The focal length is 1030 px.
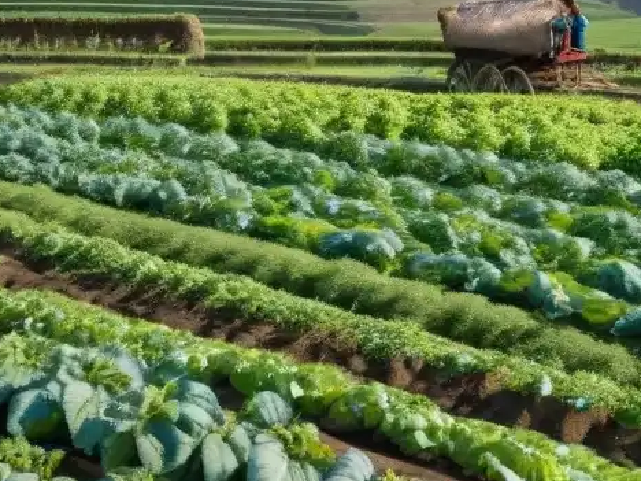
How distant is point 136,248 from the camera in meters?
10.1

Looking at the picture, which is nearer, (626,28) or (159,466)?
(159,466)

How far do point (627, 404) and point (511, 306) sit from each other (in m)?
1.94

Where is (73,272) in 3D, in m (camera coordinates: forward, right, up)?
(9.37, -2.30, -0.29)

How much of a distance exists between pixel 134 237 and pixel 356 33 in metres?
35.4

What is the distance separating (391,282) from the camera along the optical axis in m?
8.76

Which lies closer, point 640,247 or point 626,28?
point 640,247

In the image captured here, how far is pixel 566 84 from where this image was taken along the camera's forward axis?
19831mm

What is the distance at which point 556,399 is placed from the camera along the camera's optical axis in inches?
266

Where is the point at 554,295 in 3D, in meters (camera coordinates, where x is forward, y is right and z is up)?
(8.14, 1.75, -0.41)

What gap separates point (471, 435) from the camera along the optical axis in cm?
529

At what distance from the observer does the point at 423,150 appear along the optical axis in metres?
12.7

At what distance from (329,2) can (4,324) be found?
43272mm

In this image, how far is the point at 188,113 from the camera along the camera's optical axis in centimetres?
1581

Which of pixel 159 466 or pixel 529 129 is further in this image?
pixel 529 129

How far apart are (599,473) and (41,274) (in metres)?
5.91

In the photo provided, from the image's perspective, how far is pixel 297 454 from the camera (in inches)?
192

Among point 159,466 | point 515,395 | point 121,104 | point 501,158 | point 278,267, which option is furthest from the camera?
point 121,104

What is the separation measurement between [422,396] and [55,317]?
2.46 metres

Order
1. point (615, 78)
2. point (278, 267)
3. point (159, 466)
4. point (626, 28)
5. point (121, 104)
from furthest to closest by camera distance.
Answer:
1. point (626, 28)
2. point (615, 78)
3. point (121, 104)
4. point (278, 267)
5. point (159, 466)

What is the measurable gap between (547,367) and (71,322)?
3.22 meters

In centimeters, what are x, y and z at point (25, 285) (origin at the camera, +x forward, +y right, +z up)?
(925, -272, -42)

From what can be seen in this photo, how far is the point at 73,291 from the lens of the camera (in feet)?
29.8
